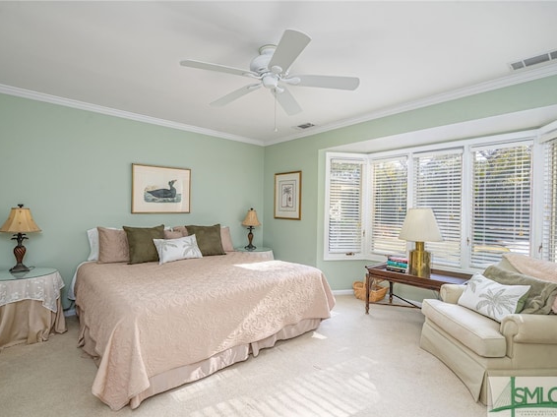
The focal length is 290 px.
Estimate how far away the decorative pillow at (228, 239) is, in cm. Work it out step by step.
Edges: (223, 226), (229, 252)
Actual size: about 41.2 cm
Size in the image = sqrt((229 - 223)^2 + (252 - 226)^2) = 27 px
Distance from the camera = focal length * actual size / size in the image = 290 * 41.2 / 27 = 442.5 cm
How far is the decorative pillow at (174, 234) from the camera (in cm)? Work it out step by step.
Edges: (165, 234), (182, 233)
Actual size: about 23.9 cm
Size in the image = sqrt((182 - 165)^2 + (234 - 233)^2) = 17 px
Distance from the camera = focal length * actual size / size in the image = 290 * 23.9 / 17 = 407.7 cm
